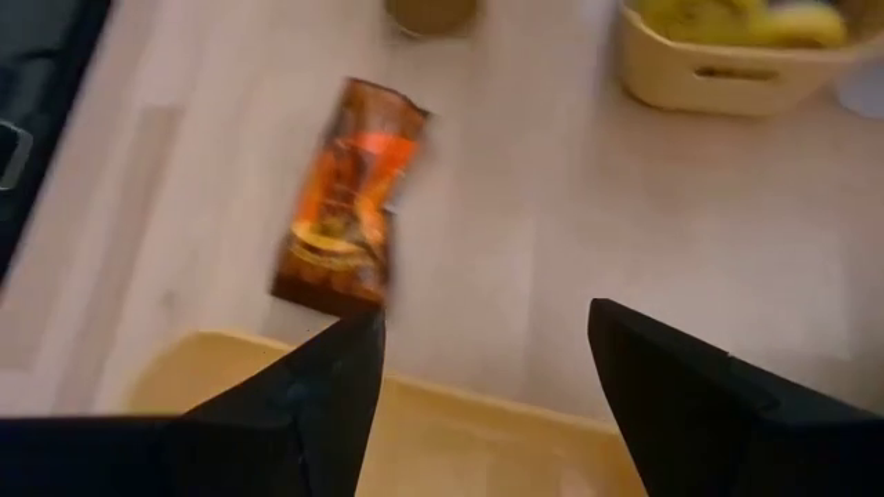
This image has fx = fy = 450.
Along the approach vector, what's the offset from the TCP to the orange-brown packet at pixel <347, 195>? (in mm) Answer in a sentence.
The forward offset of the orange-brown packet at pixel <347, 195> from the gripper's fingertips along the approach axis is 132mm.
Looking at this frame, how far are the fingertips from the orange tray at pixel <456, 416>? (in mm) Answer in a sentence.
The distance separating the orange tray at pixel <456, 416> from the fingertips is 124mm.
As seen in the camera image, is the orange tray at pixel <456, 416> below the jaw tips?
Yes.
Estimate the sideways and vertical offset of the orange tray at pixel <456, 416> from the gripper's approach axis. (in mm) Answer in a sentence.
The alignment correction needed for the orange tray at pixel <456, 416> in the gripper frame is 4mm to the left and 96mm down.
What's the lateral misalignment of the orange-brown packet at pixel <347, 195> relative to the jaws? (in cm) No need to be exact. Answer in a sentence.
Relative to the jaws, the side-to-side position of the orange-brown packet at pixel <347, 195> is 6cm to the left.
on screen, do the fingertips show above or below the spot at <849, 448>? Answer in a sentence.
In the image, the fingertips are above the spot at <849, 448>.
